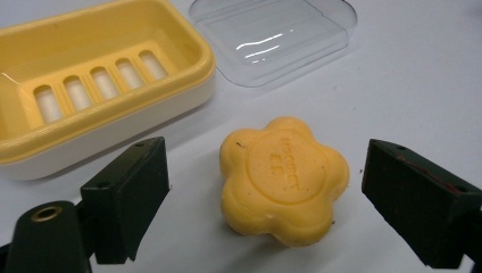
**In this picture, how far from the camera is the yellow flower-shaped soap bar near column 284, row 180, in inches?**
about 4.2 inches

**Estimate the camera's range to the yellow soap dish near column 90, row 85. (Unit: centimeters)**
about 16.2 centimeters

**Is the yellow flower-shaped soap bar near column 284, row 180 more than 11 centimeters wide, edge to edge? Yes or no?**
no

